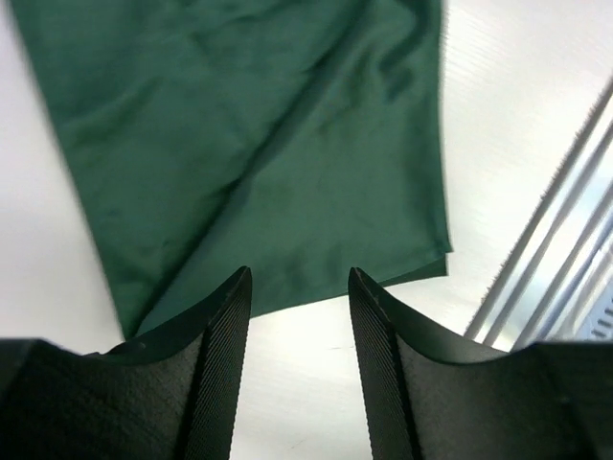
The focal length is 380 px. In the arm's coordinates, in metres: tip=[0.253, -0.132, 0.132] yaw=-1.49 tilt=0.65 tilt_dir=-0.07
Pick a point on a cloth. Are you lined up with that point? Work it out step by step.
Cloth: at (259, 134)
Going straight down, the gripper lands at: (280, 219)
Error right in the picture ≈ -0.013 m
Error up in the picture ≈ 0.057 m
Picture right, in the arm's axes = (cos(yaw), sin(yaw)) = (cos(-1.49), sin(-1.49)) = (0.081, -0.997)
Picture up, in the arm's axes = (-sin(yaw), cos(yaw)) = (0.997, 0.081)
Move = error right × picture right + error up × picture up = -0.013 × (0.081, -0.997) + 0.057 × (0.997, 0.081) = (0.056, 0.018) m
Goal = tip + move = (0.253, -0.132) + (0.056, 0.018) = (0.309, -0.114) m
Length of the move = √(0.056² + 0.018²) = 0.059 m
Lined up (within 0.02 m)? 0.059 ≥ 0.02, so no
